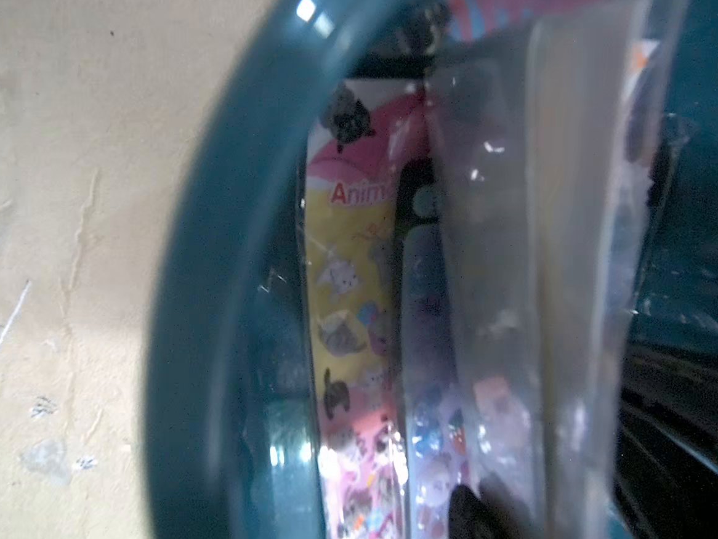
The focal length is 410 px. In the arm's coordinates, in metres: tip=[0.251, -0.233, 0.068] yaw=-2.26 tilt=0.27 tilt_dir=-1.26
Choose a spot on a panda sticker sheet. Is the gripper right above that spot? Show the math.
Panda sticker sheet: pixel (368, 134)
Going straight down, the gripper lands at: (331, 417)
Gap right in the image ≈ 0.013 m
Gap up in the image ≈ 0.078 m
Image right, in the arm's axes = (cos(yaw), sin(yaw)) = (cos(-2.26), sin(-2.26)) = (-0.636, -0.772)
Image up, in the arm's axes = (-sin(yaw), cos(yaw)) = (0.772, -0.636)
Move = gap right × image right + gap up × image up = 0.013 × (-0.636, -0.772) + 0.078 × (0.772, -0.636) = (0.052, -0.060) m
New position = tip + move = (0.251, -0.233) + (0.052, -0.060) = (0.303, -0.293) m
Distance to move = √(0.052² + (-0.060)²) = 0.079 m
Lined up (within 0.02 m)? 0.079 ≥ 0.02, so no
